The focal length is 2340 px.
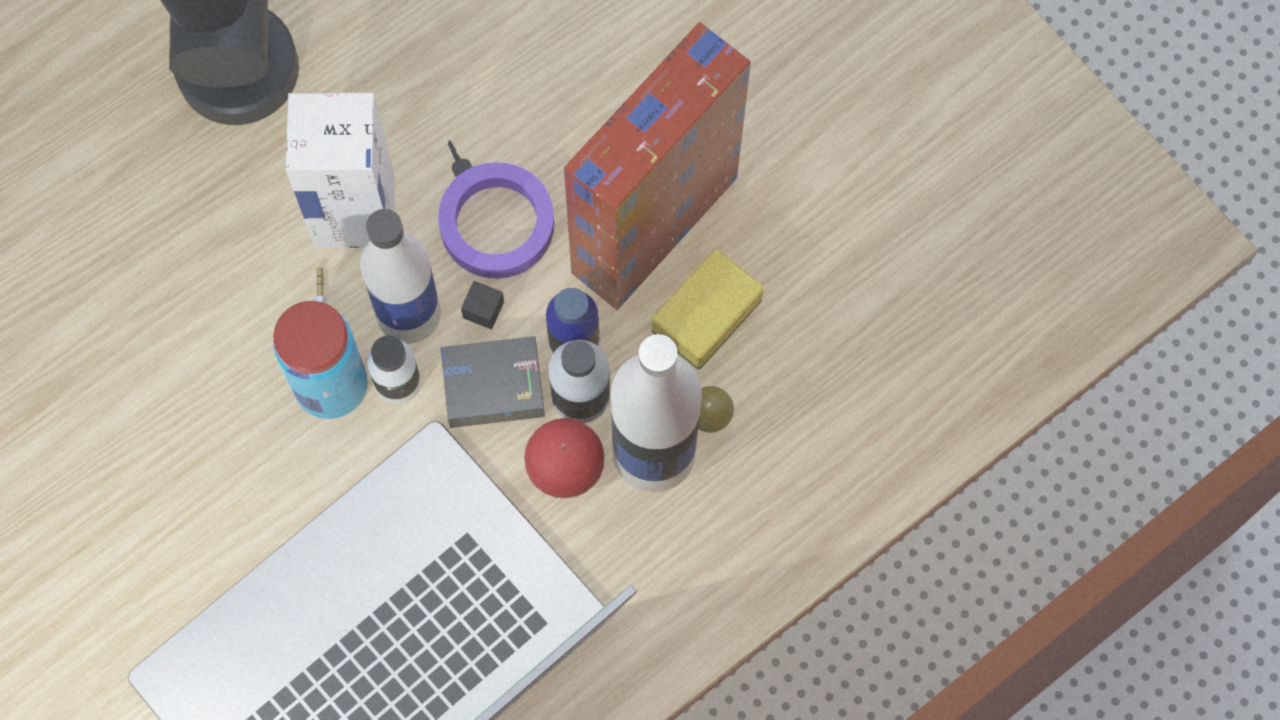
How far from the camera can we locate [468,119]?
2235mm

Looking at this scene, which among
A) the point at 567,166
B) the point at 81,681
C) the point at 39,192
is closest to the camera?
the point at 567,166

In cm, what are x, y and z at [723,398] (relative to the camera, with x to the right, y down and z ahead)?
(7.5, 3.5, 211.3)

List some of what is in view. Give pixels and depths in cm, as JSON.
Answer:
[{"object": "jar", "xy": [320, 359], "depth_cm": 200.7}, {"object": "bottle", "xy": [655, 417], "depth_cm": 192.9}]

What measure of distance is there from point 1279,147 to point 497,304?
120.1 centimetres

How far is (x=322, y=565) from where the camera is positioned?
2.09m

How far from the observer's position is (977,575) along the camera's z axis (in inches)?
107.42

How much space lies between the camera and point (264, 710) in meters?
2.05

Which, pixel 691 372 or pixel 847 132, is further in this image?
pixel 847 132

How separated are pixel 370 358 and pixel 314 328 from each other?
0.284 ft

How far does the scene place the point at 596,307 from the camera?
2103 millimetres

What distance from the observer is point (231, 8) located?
2.08 meters

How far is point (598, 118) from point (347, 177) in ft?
1.01

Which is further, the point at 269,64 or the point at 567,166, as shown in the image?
the point at 269,64

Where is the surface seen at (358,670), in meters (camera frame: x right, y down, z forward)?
(-0.248, 0.274, 2.064)

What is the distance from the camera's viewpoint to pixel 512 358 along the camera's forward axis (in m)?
2.13

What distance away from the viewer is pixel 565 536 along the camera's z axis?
2.11m

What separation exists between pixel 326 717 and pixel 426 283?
15.36 inches
